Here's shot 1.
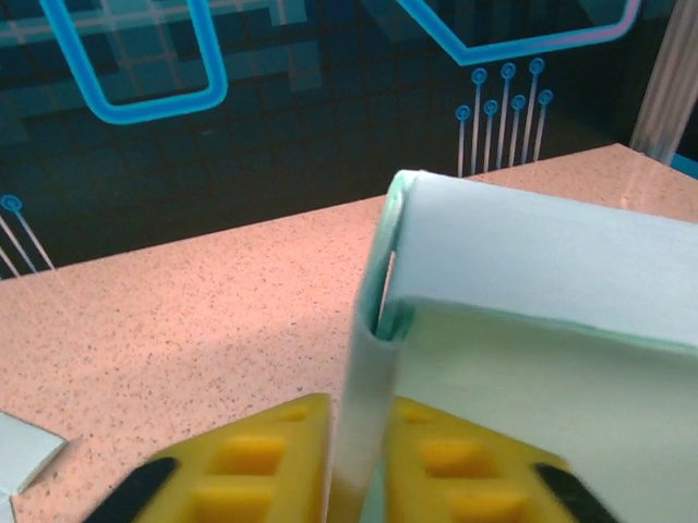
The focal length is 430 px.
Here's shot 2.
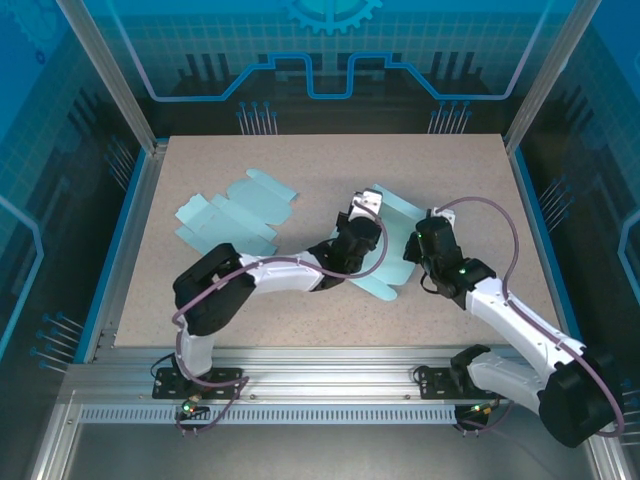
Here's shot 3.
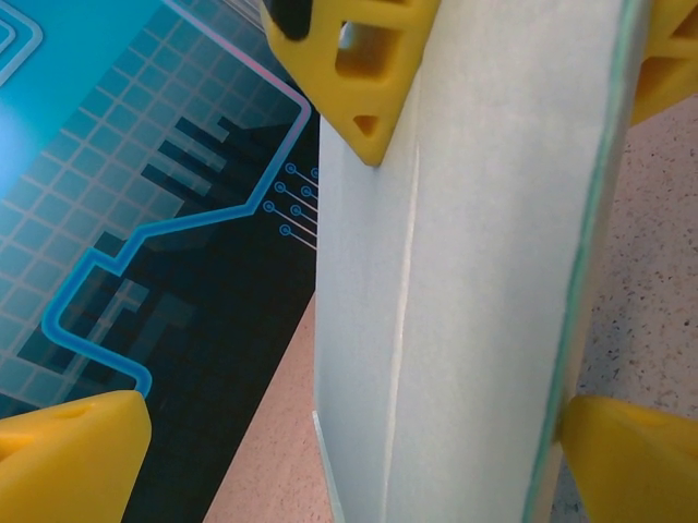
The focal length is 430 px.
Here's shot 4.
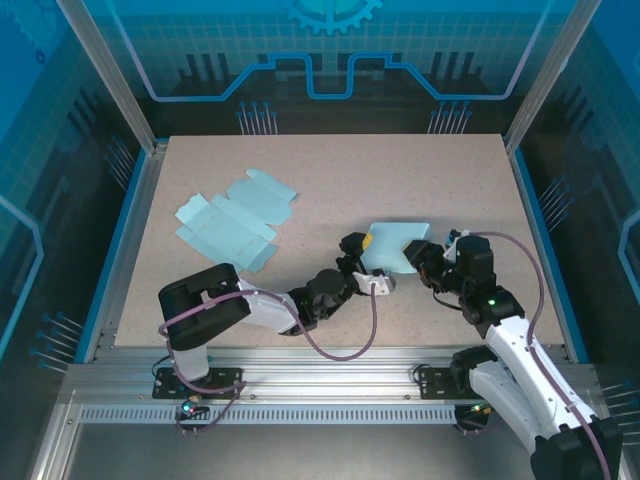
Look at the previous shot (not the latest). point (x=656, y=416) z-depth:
7.8 centimeters
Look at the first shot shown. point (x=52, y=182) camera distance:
43.1 centimeters
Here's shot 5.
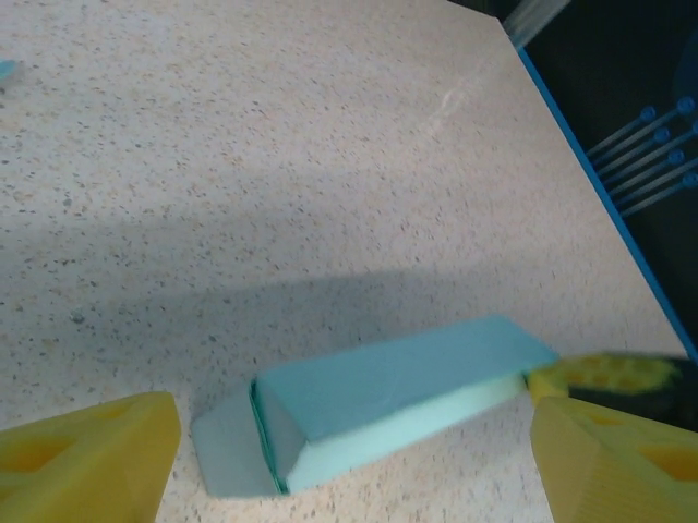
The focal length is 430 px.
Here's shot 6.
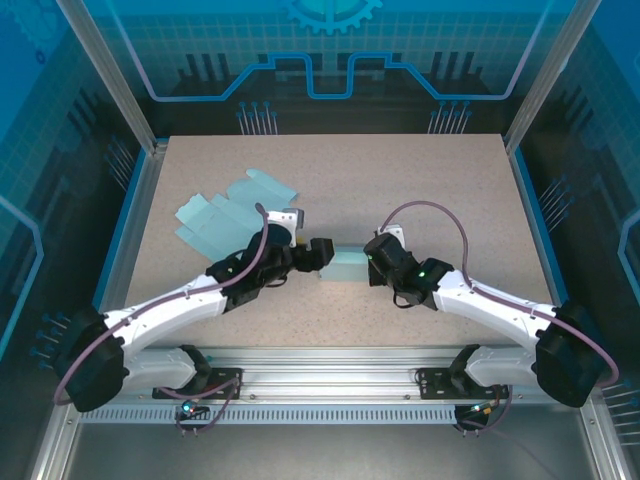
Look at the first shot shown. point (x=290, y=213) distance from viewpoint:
51.9 centimeters
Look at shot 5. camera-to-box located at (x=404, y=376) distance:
17.4 centimeters
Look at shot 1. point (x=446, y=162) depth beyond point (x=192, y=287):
10.8 centimeters
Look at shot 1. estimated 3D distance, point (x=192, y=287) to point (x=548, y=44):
47.8 centimeters
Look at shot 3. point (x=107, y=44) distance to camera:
57.1 centimeters
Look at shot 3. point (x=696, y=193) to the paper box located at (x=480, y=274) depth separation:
15.8 centimeters
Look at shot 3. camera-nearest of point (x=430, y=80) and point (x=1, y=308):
point (x=430, y=80)
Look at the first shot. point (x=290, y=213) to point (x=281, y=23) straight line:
20.5 centimeters
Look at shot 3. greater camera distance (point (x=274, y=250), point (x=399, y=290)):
point (x=274, y=250)
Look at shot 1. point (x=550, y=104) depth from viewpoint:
52.7 centimeters
